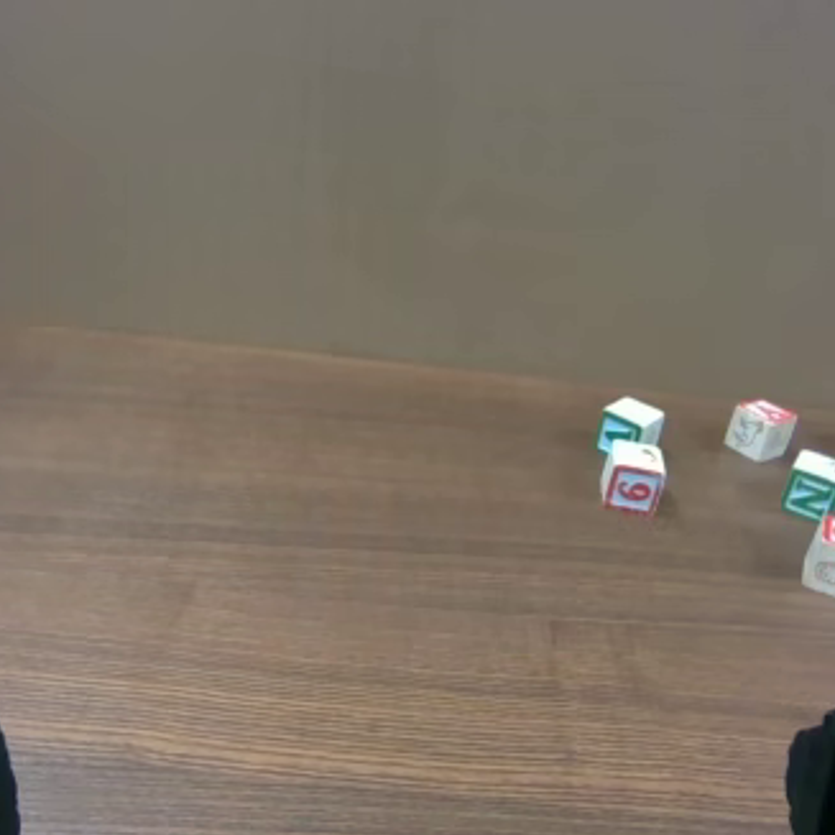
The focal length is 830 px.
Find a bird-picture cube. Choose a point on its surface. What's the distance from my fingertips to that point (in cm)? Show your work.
Where the fingertips would meet: pixel (410, 755), depth ~ 9.5 cm
Bird-picture cube: pixel (762, 422), depth ~ 53.9 cm
Forward = object depth - fingertip depth = 53.9 - 9.5 = 44.4 cm
Right of the fingertips ~ 22.5 cm
Down from the fingertips ~ -5.9 cm
Straight-line distance = sqrt(forward**2 + right**2 + down**2) = sqrt(44.4**2 + 22.5**2 + (-5.9)**2) = 50.1 cm
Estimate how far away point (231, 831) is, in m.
0.27
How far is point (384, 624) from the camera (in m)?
0.37
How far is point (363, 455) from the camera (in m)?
0.50
